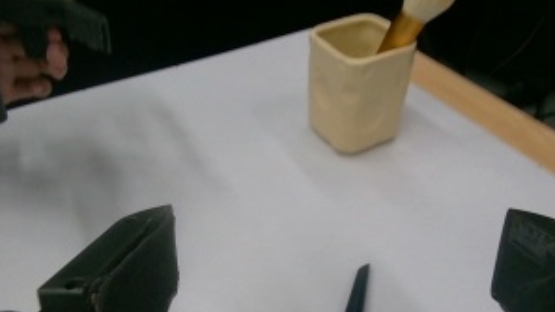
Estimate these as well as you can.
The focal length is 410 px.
> What 3D move in camera directions (left/right, up/down, forward/back) takes the makeup brush seen at (417, 15) to the position of the cup seen at (359, 77)? (in meters) Roughly is fine.
left by 0.05 meters / down by 0.05 meters / forward by 0.01 meters
> Quick one: the cup narrower than 0.2 meters? Reply YES or NO.
YES
